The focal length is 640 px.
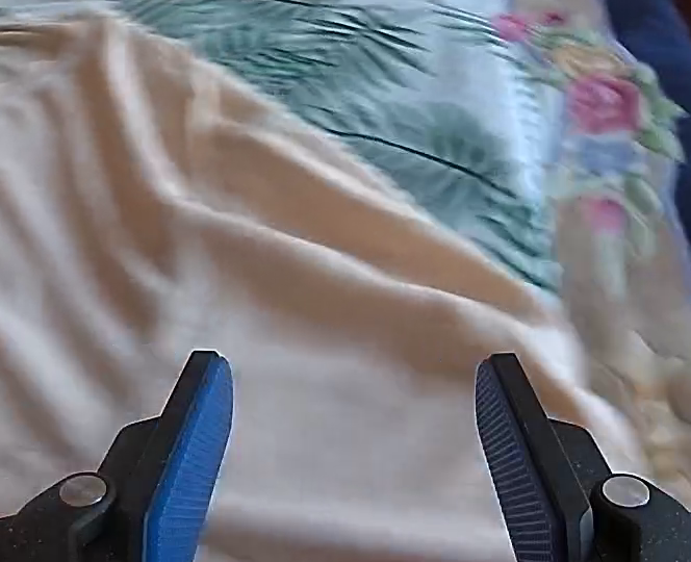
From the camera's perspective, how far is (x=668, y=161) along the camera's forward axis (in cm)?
66.2

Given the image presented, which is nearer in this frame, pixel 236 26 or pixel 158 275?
pixel 158 275

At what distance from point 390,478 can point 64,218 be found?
0.148 m

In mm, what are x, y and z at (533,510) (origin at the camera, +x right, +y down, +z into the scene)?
(25, 32, 82)

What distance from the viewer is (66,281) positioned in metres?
0.203

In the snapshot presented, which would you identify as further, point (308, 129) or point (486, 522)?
point (308, 129)

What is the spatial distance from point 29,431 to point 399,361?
111mm

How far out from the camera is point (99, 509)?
0.075 m

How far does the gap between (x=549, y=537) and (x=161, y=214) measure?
177 millimetres

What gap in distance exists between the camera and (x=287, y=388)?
181mm

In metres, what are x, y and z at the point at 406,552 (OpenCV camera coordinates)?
(0.015, 0.069, 0.153)

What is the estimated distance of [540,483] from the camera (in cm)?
8.3

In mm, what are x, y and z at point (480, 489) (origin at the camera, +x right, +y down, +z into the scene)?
(36, 57, 165)

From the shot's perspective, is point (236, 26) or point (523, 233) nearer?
point (523, 233)

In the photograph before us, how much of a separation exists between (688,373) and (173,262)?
1.614ft

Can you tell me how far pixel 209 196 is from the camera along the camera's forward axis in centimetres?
21.9

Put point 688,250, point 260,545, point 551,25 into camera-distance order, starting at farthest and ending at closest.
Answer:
point 551,25 > point 688,250 > point 260,545

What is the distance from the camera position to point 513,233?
22.1 centimetres

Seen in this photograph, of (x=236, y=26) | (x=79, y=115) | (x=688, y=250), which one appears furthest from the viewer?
(x=688, y=250)

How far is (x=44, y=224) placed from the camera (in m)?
0.219

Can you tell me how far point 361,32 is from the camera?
29.5 cm

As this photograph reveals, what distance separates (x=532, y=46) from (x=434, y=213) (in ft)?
2.171

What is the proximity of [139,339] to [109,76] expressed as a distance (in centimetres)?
13.8
